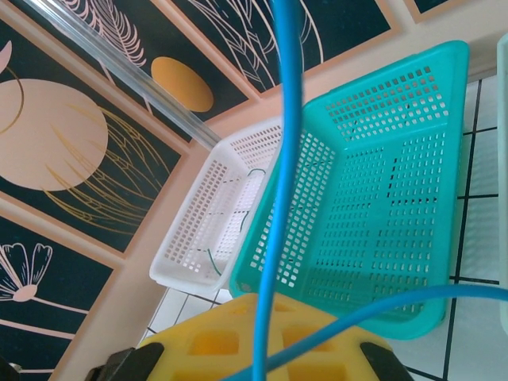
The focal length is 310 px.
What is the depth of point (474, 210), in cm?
34.8
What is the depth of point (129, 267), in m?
0.78
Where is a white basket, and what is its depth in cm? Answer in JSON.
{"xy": [216, 213], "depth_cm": 71.9}
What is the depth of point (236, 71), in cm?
67.5
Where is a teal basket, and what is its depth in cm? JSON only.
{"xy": [371, 218], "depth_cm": 43.7}
